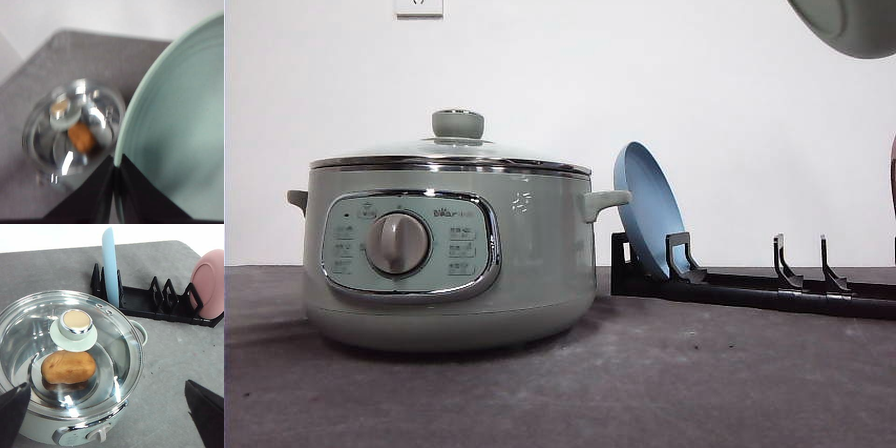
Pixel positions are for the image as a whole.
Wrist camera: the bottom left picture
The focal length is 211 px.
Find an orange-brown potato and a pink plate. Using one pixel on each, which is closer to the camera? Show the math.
Orange-brown potato: pixel (68, 367), depth ≈ 35.9 cm
Pink plate: pixel (212, 282), depth ≈ 57.4 cm
Depths: 35.9 < 57.4
Answer: orange-brown potato
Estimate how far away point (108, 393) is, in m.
0.402
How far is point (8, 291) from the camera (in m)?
0.562
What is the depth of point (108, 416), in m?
0.300
